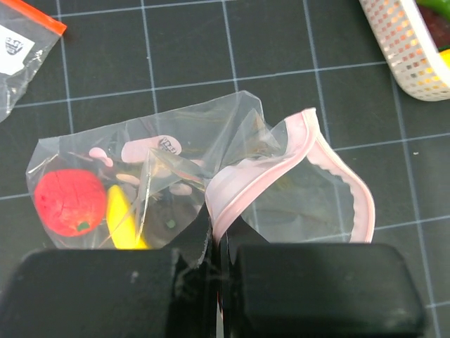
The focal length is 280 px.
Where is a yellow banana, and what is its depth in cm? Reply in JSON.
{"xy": [119, 217], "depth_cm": 33.3}
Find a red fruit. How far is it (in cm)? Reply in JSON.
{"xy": [69, 195], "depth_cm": 33.4}
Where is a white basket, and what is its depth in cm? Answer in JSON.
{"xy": [420, 72], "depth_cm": 30.7}
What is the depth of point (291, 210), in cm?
34.6
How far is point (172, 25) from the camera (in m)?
0.349
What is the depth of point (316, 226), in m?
0.347
